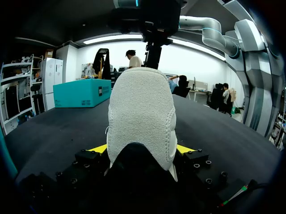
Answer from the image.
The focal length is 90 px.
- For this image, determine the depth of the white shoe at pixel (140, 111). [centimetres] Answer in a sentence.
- The white shoe at pixel (140, 111) is at a depth of 6.9 centimetres.
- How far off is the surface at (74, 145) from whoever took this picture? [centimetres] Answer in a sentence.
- The surface at (74, 145) has a depth from the camera of 14.2 centimetres.
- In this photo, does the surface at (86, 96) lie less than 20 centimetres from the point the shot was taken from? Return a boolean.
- false
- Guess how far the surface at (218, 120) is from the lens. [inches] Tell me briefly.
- The surface at (218, 120) sits 10.9 inches from the camera.
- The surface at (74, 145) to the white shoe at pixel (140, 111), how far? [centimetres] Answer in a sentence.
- Measured point to point, the surface at (74, 145) and the white shoe at pixel (140, 111) are 16.8 centimetres apart.
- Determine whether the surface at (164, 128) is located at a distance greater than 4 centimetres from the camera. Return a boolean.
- true
